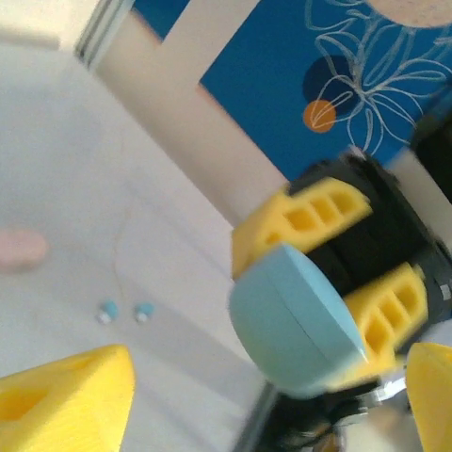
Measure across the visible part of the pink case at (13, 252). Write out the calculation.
Real size ≈ 4.8 cm
Edge pixels: (13, 228), (13, 272)
Size in the image = 272 − 228 = 44 px
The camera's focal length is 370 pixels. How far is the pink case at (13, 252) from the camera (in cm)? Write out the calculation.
Distance from the camera = focal length × real size / size in the image = 370 × 4.8 / 44 = 40.4 cm
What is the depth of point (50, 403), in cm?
6.5
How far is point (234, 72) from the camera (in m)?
0.732
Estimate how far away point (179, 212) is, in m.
0.656
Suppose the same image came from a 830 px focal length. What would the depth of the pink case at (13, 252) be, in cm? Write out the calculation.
Distance from the camera = focal length × real size / size in the image = 830 × 4.8 / 44 = 90.5 cm
